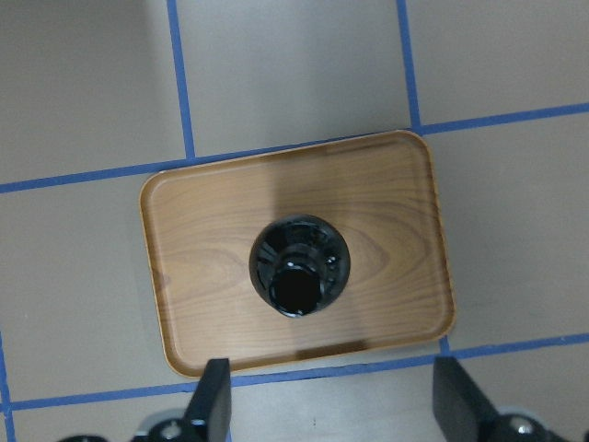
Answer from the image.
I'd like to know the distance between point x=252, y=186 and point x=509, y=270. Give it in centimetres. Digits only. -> 28.9
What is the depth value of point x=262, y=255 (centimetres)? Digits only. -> 30.5
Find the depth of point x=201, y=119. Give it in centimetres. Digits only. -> 46.1
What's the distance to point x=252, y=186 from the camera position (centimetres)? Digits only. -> 45.8
